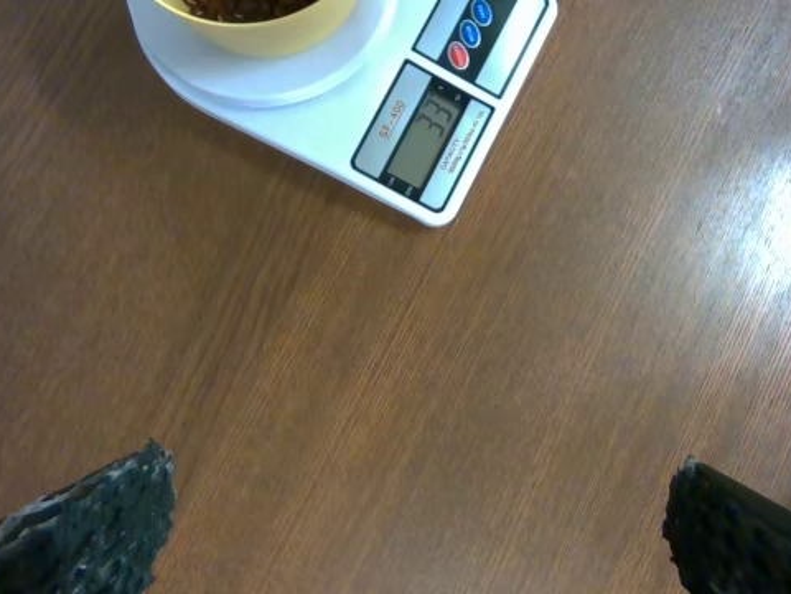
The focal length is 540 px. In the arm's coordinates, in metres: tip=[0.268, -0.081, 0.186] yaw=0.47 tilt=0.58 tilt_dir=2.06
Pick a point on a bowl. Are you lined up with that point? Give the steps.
Bowl: pixel (280, 38)
Spot straight below the gripper: (431, 403)
Offset right in the image ≈ -0.070 m
Offset up in the image ≈ 0.168 m
Image right, in the arm's axes = (cos(yaw), sin(yaw)) = (cos(0.47), sin(0.47)) = (0.892, 0.453)
Image up, in the arm's axes = (-sin(yaw), cos(yaw)) = (-0.453, 0.892)
Move = offset right · image right + offset up · image up = -0.070 · (0.892, 0.453) + 0.168 · (-0.453, 0.892) = (-0.139, 0.118) m
Target = tip + move = (0.268, -0.081) + (-0.139, 0.118) = (0.129, 0.037) m
Distance to move = √((-0.139)² + 0.118²) = 0.182 m
Lined up (within 0.02 m)? 0.182 ≥ 0.02, so no
